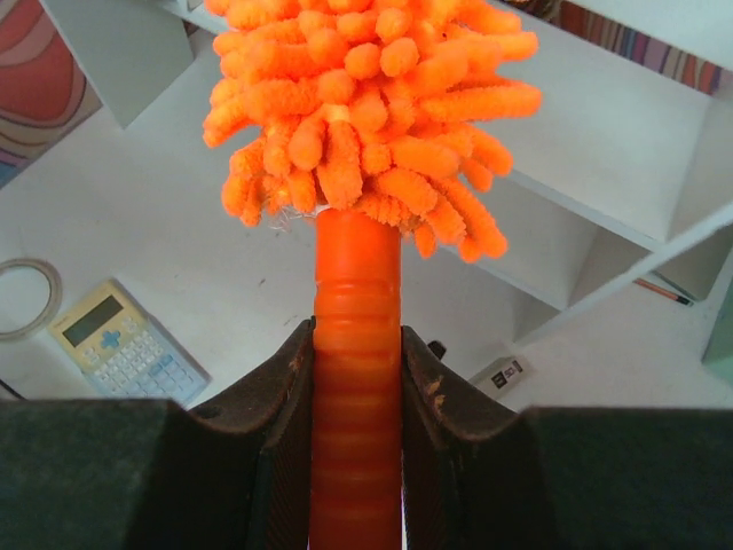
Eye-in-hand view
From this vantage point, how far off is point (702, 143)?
about 12.2 in

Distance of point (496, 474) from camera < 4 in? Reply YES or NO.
YES

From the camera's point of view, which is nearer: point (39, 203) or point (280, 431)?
point (280, 431)

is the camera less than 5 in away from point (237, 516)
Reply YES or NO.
YES

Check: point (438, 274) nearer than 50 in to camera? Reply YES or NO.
YES

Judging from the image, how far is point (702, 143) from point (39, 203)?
about 25.9 in

